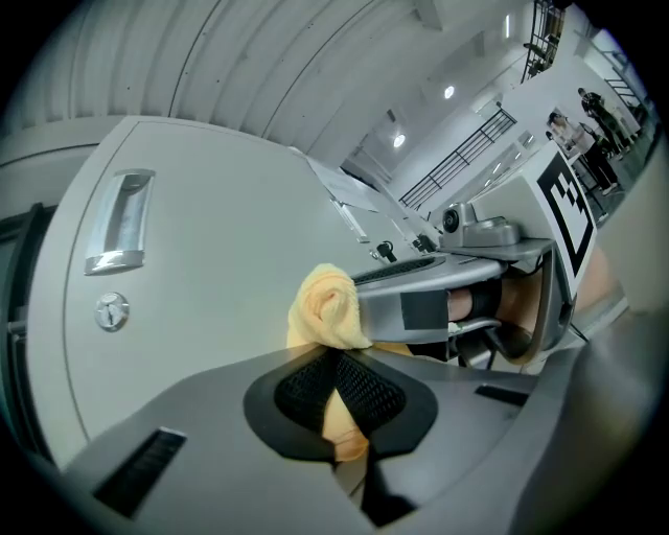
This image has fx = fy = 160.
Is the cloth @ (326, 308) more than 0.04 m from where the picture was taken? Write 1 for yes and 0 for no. 1
